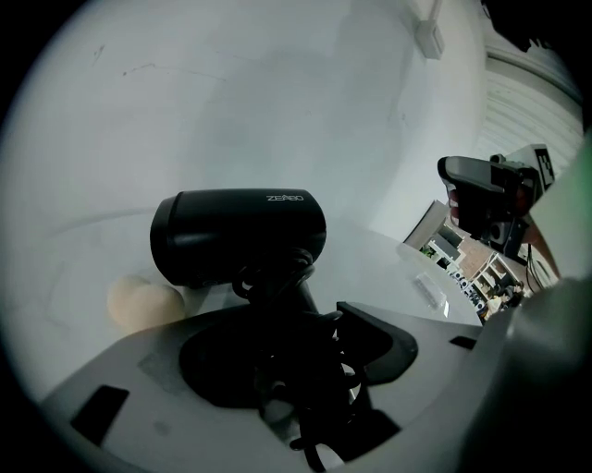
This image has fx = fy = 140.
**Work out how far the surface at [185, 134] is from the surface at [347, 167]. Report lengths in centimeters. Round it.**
31 cm

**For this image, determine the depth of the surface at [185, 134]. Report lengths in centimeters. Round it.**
13 cm

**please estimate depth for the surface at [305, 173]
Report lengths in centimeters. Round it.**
26 cm

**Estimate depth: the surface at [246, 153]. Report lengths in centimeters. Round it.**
19 cm

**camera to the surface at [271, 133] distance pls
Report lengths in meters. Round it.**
0.18 m

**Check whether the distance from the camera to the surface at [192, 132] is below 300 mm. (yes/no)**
yes

